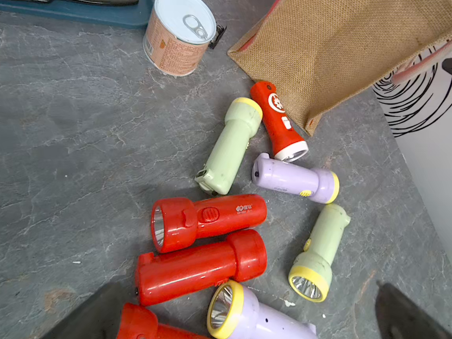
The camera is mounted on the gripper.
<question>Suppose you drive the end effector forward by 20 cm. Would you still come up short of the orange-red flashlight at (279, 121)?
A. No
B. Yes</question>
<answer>B</answer>
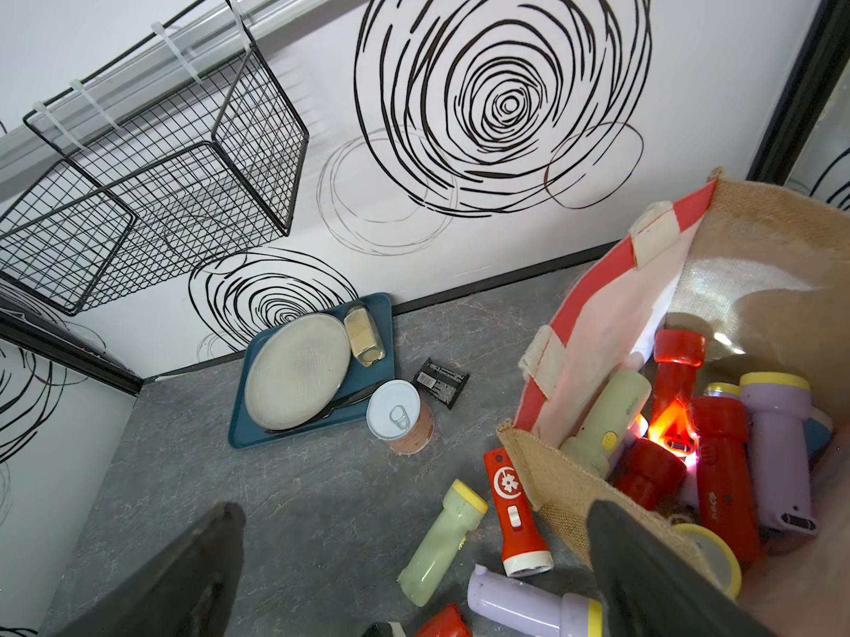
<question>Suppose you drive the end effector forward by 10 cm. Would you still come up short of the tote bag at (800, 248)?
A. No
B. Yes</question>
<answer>B</answer>
